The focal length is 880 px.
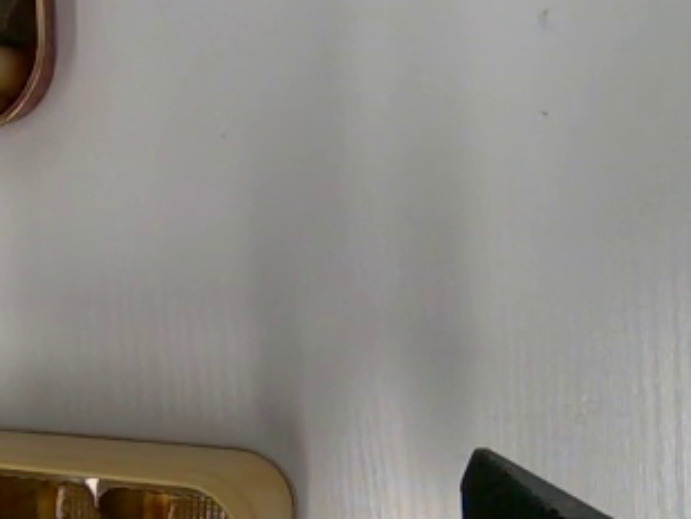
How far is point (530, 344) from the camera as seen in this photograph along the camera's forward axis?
0.281 meters

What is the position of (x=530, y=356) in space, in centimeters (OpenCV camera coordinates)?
(5.6, 3.0, 28.0)

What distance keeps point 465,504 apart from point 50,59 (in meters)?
0.231

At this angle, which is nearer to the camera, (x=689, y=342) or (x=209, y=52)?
(x=689, y=342)

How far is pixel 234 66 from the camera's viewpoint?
0.993 feet

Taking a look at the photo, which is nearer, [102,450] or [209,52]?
[102,450]

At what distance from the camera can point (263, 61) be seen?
0.301 meters

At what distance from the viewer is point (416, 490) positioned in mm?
284

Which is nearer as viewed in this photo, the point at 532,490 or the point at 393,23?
the point at 532,490

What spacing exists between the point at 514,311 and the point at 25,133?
18.3cm

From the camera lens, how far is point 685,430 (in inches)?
10.68

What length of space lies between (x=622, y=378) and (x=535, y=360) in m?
0.025

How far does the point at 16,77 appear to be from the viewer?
0.310 metres

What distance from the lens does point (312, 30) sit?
298 mm

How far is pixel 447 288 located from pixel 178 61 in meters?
0.120

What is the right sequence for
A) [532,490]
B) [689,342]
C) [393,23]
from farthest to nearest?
[393,23] → [689,342] → [532,490]

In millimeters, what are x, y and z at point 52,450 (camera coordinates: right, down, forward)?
(-97, 63, 277)

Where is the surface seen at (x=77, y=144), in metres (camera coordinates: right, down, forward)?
(-0.097, -0.041, 0.312)

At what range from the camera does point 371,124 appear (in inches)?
11.54

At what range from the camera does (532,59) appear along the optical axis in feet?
0.936

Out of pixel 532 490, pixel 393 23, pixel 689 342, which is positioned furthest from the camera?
pixel 393 23

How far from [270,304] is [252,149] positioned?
0.052 metres

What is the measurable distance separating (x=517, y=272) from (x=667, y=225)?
4.4 cm
